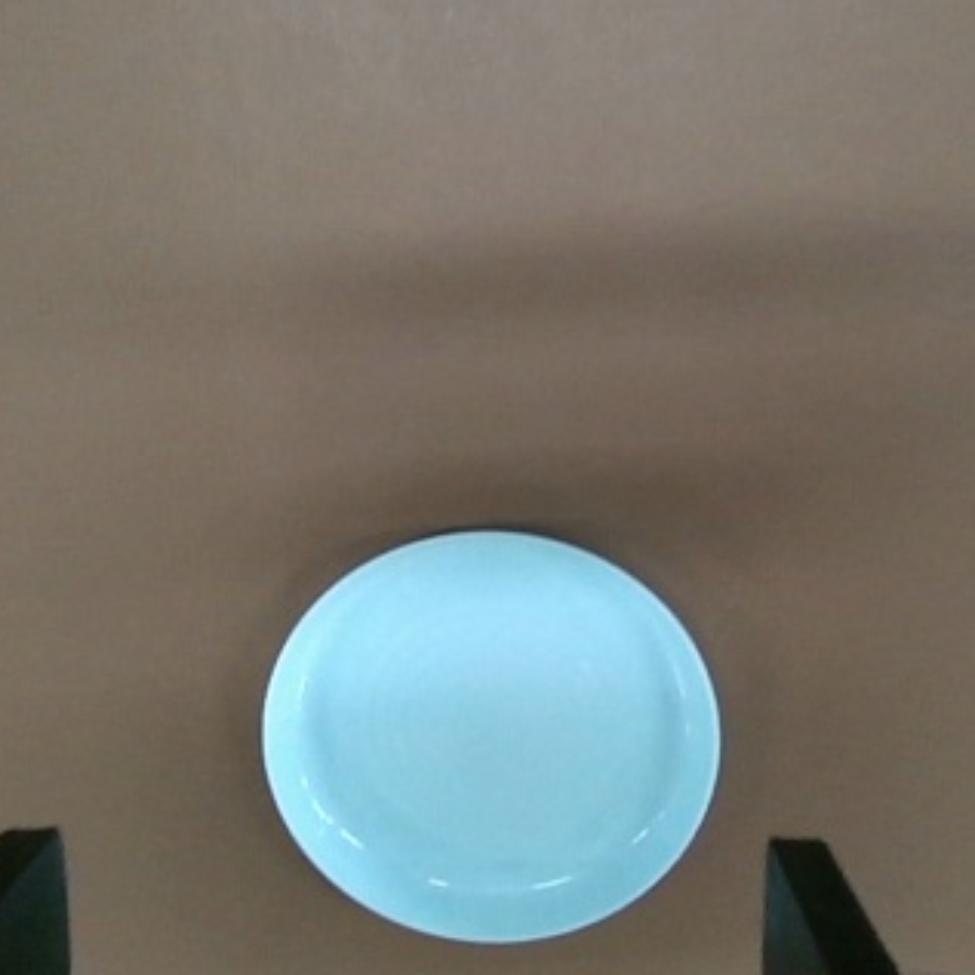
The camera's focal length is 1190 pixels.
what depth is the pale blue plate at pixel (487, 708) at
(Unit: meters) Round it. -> Depth: 0.49 meters.
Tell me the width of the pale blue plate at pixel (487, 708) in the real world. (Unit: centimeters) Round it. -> Roughly 18 centimeters.
